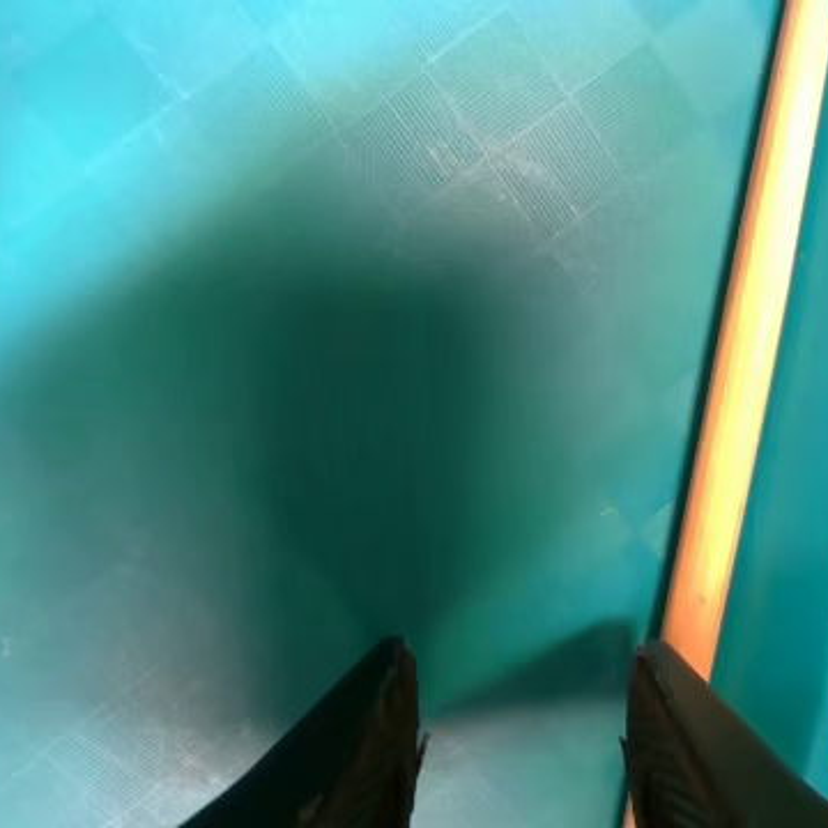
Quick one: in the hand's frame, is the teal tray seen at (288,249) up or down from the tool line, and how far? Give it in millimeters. up by 51
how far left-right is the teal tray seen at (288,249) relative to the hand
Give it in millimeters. left by 28
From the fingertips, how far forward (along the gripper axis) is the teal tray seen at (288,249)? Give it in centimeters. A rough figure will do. 2
